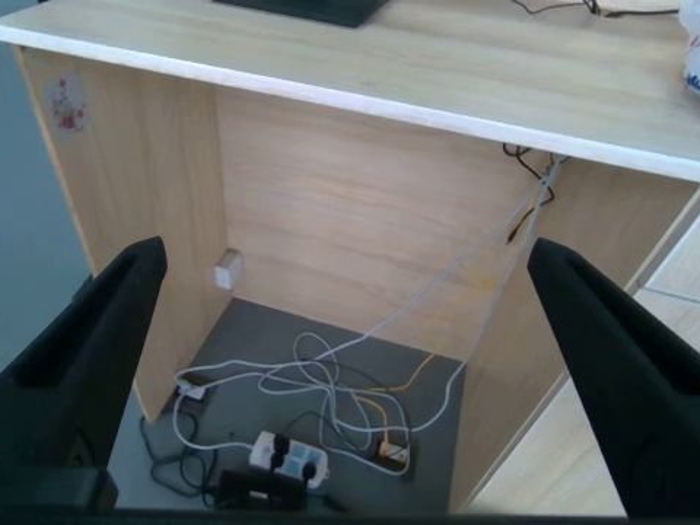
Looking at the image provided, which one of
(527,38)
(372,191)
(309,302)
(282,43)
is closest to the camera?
(282,43)

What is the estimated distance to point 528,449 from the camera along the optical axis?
30.79 inches

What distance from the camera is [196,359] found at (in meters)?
1.292

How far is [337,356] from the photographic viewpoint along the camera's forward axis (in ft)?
4.367

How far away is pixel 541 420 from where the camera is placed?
72.5cm

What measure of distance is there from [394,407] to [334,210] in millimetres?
529

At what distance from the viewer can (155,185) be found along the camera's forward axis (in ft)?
2.925

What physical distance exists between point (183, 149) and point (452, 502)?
944 millimetres

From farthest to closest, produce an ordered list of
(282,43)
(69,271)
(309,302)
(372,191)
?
1. (69,271)
2. (309,302)
3. (372,191)
4. (282,43)

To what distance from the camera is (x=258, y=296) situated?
1399 millimetres

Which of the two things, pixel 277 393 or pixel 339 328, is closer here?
pixel 277 393

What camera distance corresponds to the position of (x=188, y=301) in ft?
3.803

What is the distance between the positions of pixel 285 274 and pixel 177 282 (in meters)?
0.317

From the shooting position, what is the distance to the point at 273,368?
1.290 m

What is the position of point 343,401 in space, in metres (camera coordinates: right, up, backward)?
(-0.017, -0.361, -1.244)

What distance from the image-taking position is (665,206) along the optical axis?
52.3 cm

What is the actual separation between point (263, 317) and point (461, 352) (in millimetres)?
569

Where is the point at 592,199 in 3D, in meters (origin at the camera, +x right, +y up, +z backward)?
(0.356, 0.093, -0.733)

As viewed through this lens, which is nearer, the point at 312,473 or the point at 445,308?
the point at 312,473

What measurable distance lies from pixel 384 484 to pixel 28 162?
1.760 metres

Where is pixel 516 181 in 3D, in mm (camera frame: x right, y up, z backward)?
(330, 160, -980)

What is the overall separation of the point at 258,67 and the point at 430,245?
71.7 cm

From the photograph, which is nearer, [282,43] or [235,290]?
[282,43]
